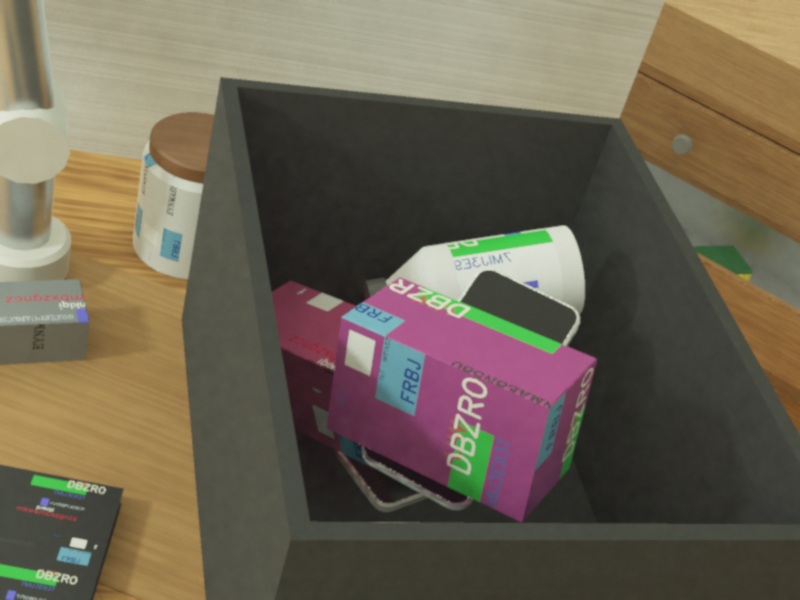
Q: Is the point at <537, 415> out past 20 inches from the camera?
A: Yes
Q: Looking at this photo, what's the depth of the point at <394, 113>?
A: Around 35.7 inches
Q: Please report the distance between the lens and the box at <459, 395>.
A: Around 27.4 inches
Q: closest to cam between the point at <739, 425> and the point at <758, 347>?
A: The point at <739, 425>
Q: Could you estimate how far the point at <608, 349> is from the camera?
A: Around 36.8 inches
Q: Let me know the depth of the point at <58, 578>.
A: Around 30.7 inches
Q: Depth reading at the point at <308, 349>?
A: Around 33.9 inches
